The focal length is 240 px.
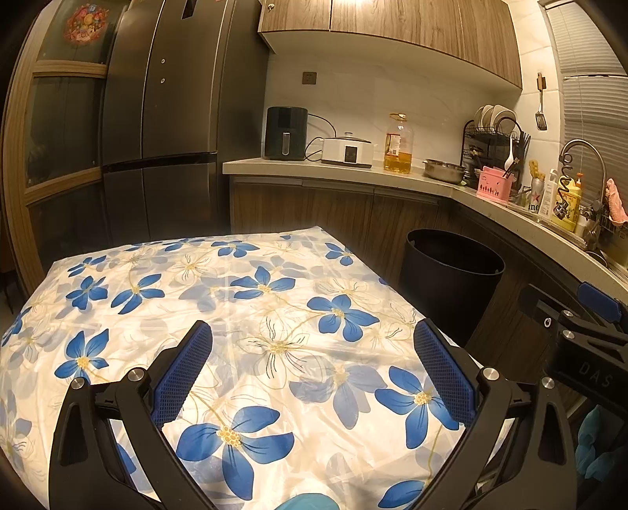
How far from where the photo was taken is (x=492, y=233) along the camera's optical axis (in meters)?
0.622

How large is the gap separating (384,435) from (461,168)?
139.2 cm

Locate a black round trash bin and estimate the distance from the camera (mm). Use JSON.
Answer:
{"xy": [451, 283], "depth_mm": 353}

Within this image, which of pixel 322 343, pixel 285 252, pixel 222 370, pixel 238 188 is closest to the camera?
pixel 222 370

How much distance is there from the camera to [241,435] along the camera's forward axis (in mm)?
164

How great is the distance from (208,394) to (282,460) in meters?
0.095

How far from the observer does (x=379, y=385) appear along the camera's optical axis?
9.26 inches

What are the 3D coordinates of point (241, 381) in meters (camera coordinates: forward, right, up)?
(0.217, -0.073, -0.127)

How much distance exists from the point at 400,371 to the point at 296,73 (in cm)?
159.2

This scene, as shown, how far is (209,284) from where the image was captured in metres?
0.357

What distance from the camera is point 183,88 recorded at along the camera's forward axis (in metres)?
0.674

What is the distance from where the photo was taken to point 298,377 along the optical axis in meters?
0.234

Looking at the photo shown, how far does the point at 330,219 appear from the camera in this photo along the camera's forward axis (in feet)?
3.292

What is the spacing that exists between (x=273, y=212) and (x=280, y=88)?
88.7 cm

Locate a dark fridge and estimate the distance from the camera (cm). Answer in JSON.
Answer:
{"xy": [165, 118], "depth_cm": 72.7}

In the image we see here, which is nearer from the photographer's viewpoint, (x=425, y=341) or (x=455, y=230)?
(x=425, y=341)

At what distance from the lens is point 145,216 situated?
0.915 m

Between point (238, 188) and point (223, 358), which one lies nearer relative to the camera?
point (223, 358)

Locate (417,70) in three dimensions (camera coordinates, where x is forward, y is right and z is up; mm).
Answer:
(1096, 662, 1182)
